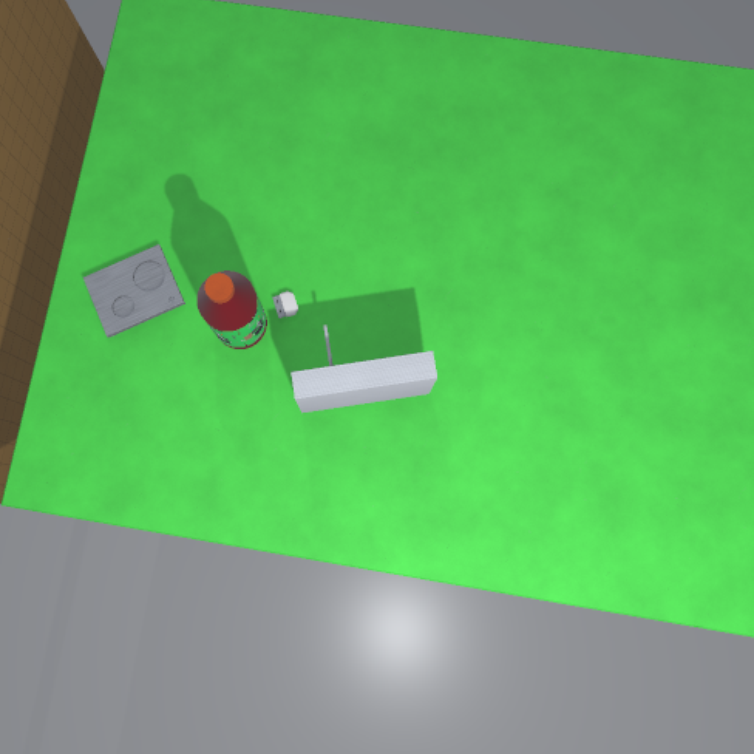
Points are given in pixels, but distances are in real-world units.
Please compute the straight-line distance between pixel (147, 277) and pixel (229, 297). 223 mm
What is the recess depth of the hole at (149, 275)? 6 mm
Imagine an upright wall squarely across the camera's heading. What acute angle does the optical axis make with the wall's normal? 81 degrees
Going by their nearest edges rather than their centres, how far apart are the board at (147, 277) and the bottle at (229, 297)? 42 mm
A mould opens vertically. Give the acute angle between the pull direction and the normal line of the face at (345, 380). 0 degrees
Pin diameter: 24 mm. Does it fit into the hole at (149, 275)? yes
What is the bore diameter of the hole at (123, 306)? 28 mm
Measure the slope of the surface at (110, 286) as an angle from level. 0 degrees
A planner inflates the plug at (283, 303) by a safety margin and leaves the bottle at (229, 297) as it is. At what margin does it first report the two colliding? 14 mm
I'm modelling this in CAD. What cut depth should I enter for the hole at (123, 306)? 6 mm
